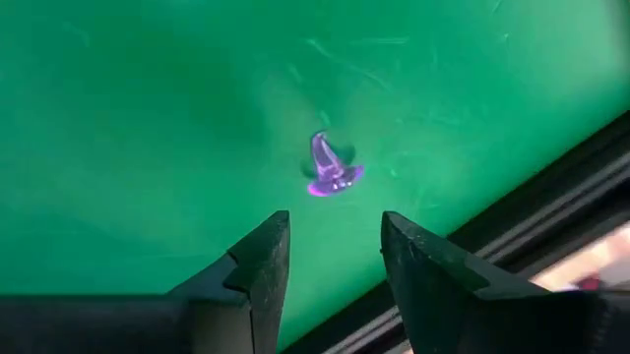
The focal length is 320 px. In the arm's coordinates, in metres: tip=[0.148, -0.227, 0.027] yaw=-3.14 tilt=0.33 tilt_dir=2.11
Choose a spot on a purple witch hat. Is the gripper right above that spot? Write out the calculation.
Purple witch hat: at (338, 176)
Going straight down, the gripper lands at: (324, 170)
Offset right in the image ~ 0.006 m
Offset up in the image ~ -0.005 m
Image right, in the arm's axes = (cos(yaw), sin(yaw)) = (cos(-3.14), sin(-3.14)) = (-1.000, -0.002)
Image up, in the arm's axes = (-sin(yaw), cos(yaw)) = (0.002, -1.000)
Move = offset right * image right + offset up * image up = 0.006 * (-1.000, -0.002) + (-0.005) * (0.002, -1.000) = (-0.006, 0.005) m
Goal = tip + move = (0.148, -0.227) + (-0.006, 0.005) = (0.142, -0.222) m
Distance to move = sqrt((-0.006)**2 + 0.005**2) = 0.008 m
Lined up (within 0.02 m)? 0.008 < 0.02, so yes
